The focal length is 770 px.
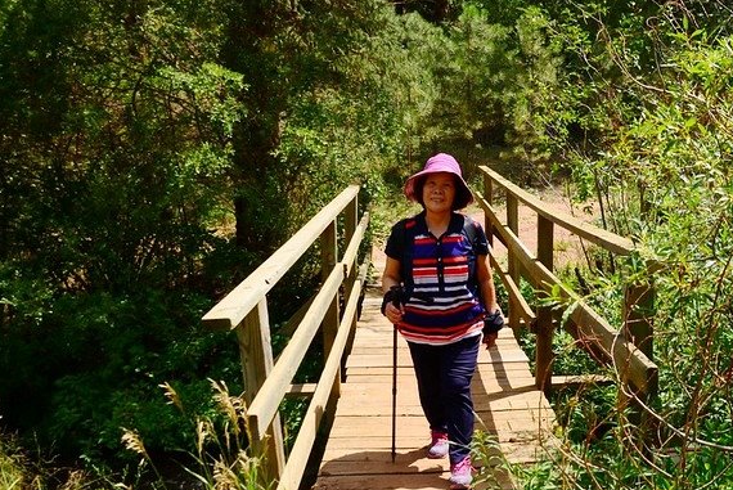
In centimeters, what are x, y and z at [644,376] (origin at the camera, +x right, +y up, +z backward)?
(113, -53, -305)

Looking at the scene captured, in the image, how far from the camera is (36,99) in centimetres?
899

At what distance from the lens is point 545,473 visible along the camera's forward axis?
2.75m

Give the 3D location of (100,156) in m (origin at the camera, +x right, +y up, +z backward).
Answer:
(-3.16, 1.05, -9.35)

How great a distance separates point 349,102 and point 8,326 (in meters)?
4.83

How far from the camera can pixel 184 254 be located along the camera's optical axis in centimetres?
1006

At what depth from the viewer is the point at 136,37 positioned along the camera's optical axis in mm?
9010

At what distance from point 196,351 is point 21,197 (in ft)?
9.11

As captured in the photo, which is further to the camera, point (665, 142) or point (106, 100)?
point (106, 100)

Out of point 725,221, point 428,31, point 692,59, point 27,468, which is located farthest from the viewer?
point 428,31

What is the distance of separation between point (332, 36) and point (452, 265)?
20.9 ft

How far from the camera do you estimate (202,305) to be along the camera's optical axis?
31.3ft

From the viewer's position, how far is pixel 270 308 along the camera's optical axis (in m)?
10.2

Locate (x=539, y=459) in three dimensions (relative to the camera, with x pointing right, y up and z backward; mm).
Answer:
(706, -877, -3072)

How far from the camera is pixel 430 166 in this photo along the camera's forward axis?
11.7 ft

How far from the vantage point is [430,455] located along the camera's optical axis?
3890 millimetres

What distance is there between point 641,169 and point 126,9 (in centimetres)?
691

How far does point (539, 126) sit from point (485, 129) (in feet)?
35.7

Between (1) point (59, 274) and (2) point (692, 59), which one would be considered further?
(1) point (59, 274)

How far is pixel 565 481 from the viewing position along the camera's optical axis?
2365 millimetres

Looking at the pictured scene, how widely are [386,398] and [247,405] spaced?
2364 millimetres

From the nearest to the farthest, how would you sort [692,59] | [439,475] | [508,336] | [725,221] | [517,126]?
[725,221] < [692,59] < [439,475] < [508,336] < [517,126]

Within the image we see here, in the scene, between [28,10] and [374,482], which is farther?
[28,10]
